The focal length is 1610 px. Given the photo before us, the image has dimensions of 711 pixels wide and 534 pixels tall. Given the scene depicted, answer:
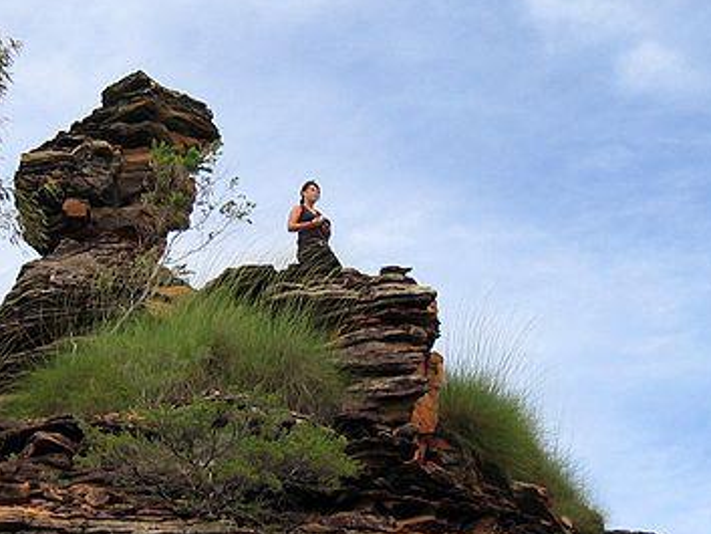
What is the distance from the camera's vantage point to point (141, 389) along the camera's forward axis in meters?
13.3

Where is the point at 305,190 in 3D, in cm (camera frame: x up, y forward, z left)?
(81, 1712, 54)

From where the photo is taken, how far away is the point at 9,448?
40.8 feet

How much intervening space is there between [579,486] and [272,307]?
3768mm

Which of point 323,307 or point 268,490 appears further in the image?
point 323,307

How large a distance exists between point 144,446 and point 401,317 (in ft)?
12.3

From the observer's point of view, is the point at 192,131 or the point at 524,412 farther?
the point at 192,131

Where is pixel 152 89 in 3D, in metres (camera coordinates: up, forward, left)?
(2.09, 18.98, 2.40)

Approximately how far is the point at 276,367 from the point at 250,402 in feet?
3.90

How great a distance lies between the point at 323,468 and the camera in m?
12.2

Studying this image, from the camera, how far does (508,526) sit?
13512 millimetres

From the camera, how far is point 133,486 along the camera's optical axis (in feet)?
37.9

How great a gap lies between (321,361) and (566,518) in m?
3.00

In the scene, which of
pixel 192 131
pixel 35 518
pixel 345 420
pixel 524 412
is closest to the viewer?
pixel 35 518

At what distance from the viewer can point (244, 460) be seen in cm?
1181

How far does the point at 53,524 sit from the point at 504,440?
5996mm

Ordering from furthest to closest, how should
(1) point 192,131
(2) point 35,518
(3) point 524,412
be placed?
1. (1) point 192,131
2. (3) point 524,412
3. (2) point 35,518

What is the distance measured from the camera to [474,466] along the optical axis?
1466 cm

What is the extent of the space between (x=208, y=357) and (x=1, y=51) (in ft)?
31.7

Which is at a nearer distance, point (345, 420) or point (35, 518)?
point (35, 518)

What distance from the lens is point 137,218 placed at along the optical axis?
1797 cm

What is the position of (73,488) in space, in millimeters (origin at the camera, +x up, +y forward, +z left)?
(-1580, 11384, 2009)

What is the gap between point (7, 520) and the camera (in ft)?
34.5
